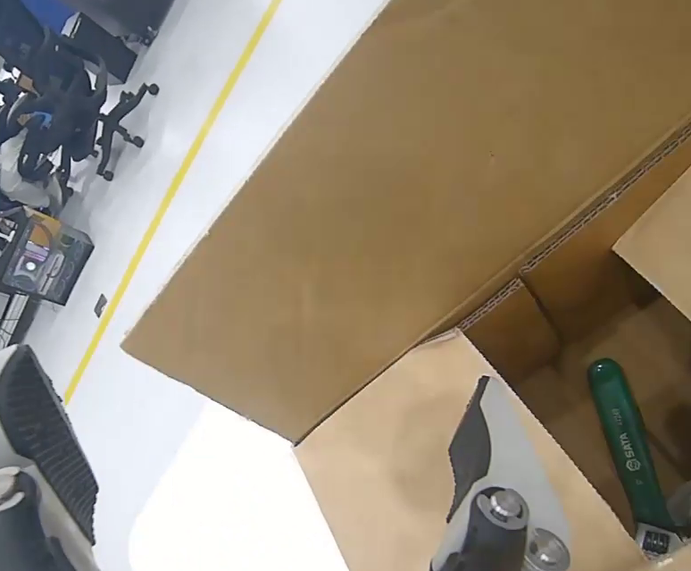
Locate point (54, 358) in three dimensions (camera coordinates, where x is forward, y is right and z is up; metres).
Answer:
(2.271, -1.748, -0.412)

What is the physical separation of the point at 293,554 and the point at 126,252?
2145 mm

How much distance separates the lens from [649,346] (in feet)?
1.041

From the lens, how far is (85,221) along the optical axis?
8.739 feet

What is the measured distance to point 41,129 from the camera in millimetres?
2761

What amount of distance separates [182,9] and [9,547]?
3.496m

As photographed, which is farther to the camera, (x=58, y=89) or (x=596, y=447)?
(x=58, y=89)

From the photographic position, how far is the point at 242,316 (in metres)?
0.191

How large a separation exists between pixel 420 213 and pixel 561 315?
0.141 metres

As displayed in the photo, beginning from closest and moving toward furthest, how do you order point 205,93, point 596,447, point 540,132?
1. point 540,132
2. point 596,447
3. point 205,93

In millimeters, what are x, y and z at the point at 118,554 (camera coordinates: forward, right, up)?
(1375, -863, -1031)

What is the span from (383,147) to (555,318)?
17.1 cm

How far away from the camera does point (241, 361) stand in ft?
0.666

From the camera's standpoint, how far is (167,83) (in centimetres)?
259.0

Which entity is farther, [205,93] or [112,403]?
[205,93]

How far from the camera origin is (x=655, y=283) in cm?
22.4

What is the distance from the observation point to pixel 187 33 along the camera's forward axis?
266.7cm

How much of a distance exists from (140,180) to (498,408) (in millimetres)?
2619

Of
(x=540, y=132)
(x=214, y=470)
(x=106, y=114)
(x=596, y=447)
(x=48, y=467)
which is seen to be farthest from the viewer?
(x=106, y=114)

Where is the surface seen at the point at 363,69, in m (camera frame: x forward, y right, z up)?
(0.162, 0.005, 0.073)

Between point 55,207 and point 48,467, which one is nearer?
point 48,467

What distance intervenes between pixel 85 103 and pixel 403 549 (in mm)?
2901

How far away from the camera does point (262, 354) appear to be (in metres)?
0.206
